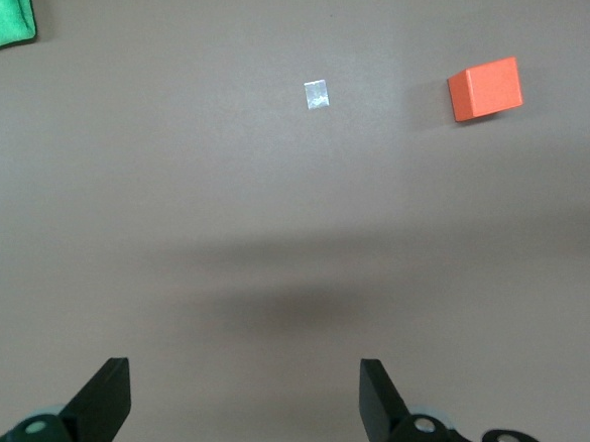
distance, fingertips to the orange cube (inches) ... 14.8
